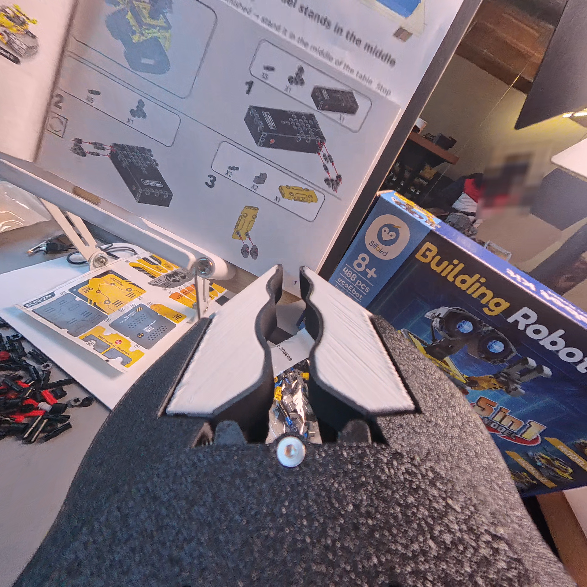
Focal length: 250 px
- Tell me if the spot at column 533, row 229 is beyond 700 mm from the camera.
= yes
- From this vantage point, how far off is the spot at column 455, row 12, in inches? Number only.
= 5.3
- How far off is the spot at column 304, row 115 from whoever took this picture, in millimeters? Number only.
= 143
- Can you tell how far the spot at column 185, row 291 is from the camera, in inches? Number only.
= 13.3
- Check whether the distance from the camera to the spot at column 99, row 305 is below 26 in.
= yes
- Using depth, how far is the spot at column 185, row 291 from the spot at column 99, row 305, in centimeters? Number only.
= 9.5
